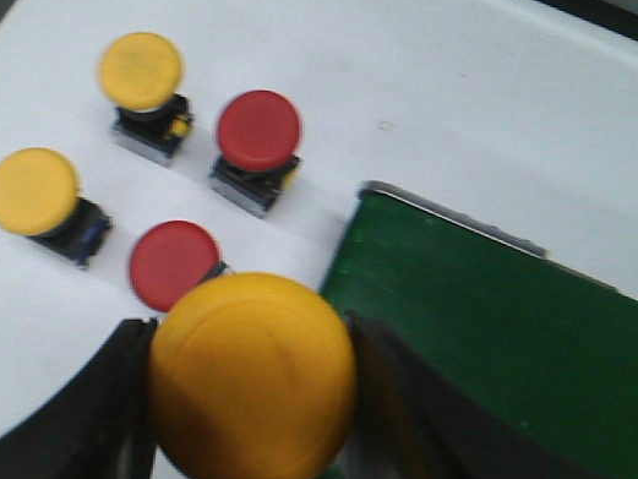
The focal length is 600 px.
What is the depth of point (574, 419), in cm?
23.4
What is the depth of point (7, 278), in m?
0.313
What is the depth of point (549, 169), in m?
0.338
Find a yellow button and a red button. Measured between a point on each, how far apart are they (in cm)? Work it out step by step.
Yellow button: at (32, 186), depth ≈ 24.9 cm
Red button: at (258, 135), depth ≈ 25.9 cm
Difference in the image plane ≈ 9.6 cm
Depth difference = 25.9 − 24.9 = 1.0 cm
Total distance = √(difference in the image plane² + depth difference²) = √(9.6² + 1.0²) = 9.7 cm
